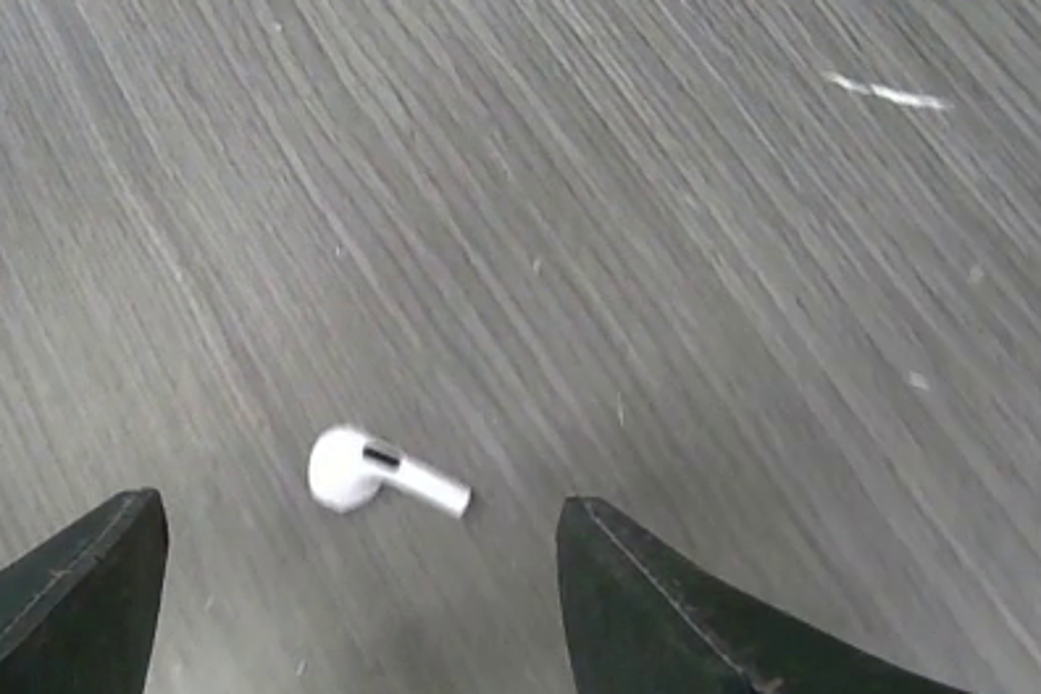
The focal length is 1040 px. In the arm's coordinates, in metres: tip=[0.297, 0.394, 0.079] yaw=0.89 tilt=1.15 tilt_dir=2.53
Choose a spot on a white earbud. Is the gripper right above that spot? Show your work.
White earbud: at (353, 461)
Where the gripper would land: (406, 564)
Error right in the picture: about -0.009 m
Error up in the picture: about 0.019 m
Picture right, in the arm's axes = (cos(yaw), sin(yaw)) = (cos(0.89), sin(0.89)) = (0.629, 0.777)
Picture up, in the arm's axes = (-sin(yaw), cos(yaw)) = (-0.777, 0.629)
Move = error right * picture right + error up * picture up = -0.009 * (0.629, 0.777) + 0.019 * (-0.777, 0.629) = (-0.020, 0.005) m
Target = tip + move = (0.297, 0.394) + (-0.020, 0.005) = (0.277, 0.399) m
Distance to move = sqrt((-0.020)^2 + 0.005^2) = 0.021 m
Lined up (within 0.02 m)? 0.021 >= 0.02, so no
